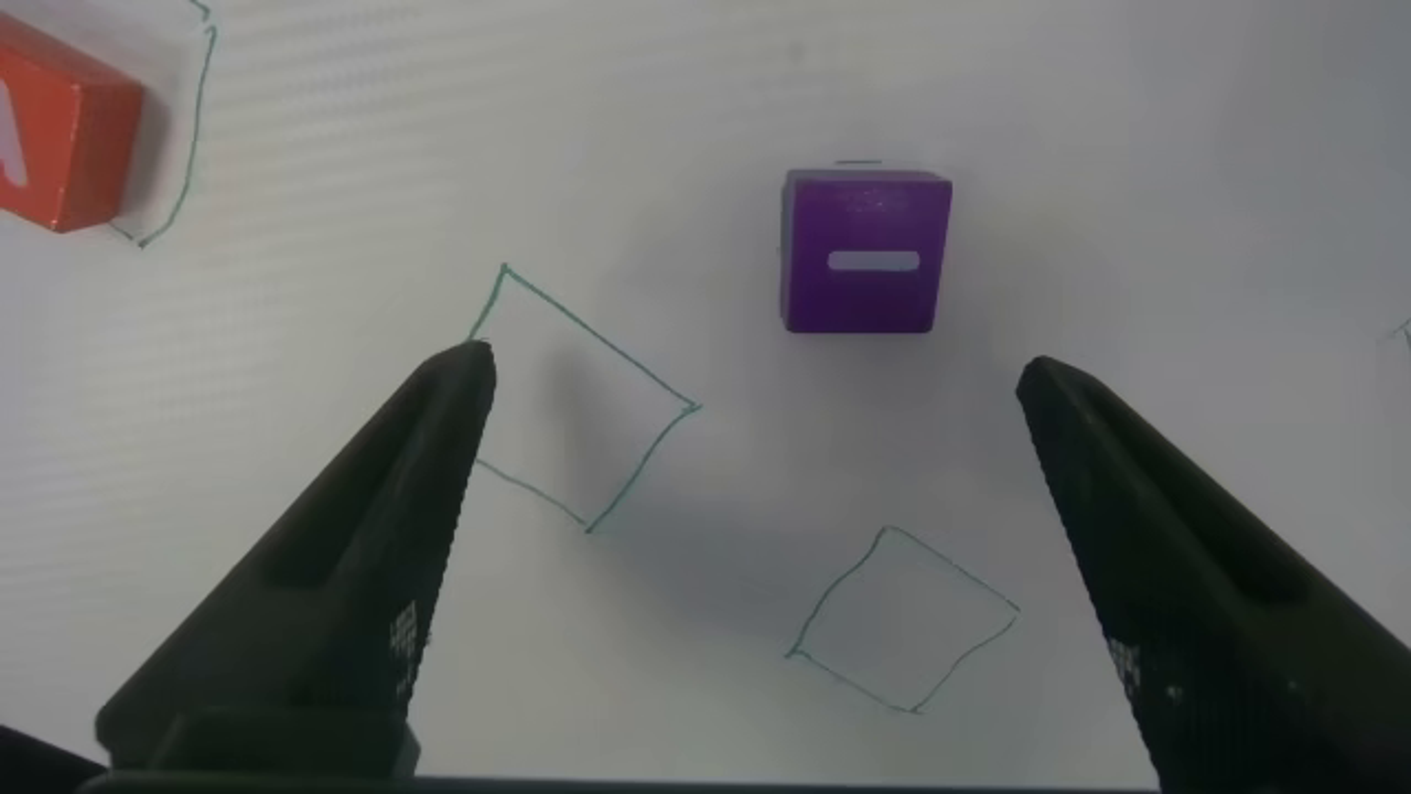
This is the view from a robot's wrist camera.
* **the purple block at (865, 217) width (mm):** 31
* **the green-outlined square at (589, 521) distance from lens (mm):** 179
